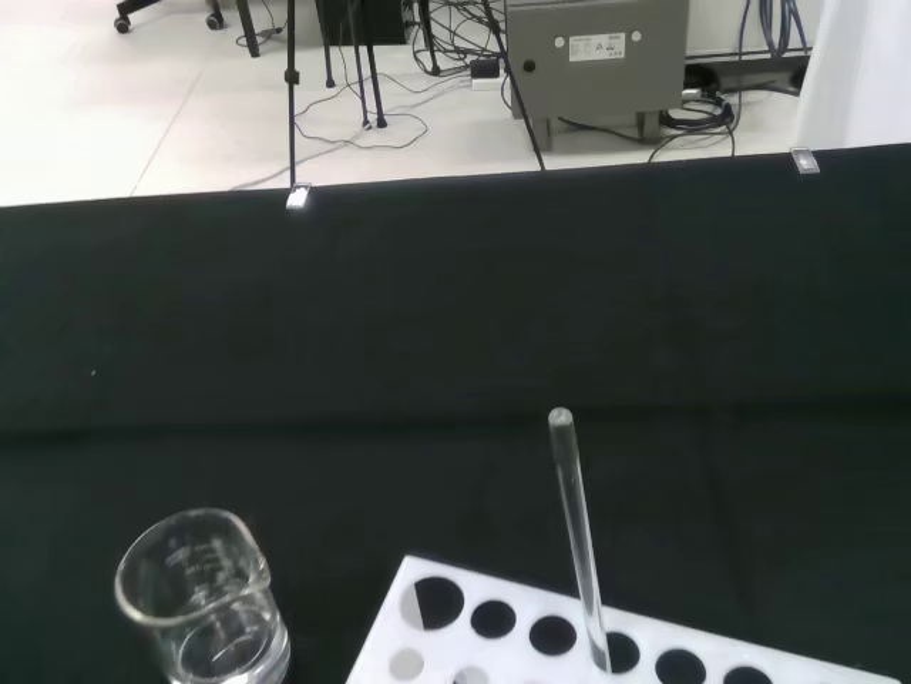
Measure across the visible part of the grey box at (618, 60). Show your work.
Physical size ≈ 43.2 cm
Edges: (510, 60), (683, 60)
Size in the image = 683 − 510 = 173 px
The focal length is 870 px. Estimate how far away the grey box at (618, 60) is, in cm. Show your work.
Distance from the camera = focal length × physical size / size in the image = 870 × 43.2 / 173 = 217.2 cm
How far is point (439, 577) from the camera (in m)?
0.43
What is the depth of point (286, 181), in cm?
236.6
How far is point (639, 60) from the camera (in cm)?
218.8
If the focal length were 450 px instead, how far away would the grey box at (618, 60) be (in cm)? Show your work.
Distance from the camera = focal length × physical size / size in the image = 450 × 43.2 / 173 = 112.4 cm
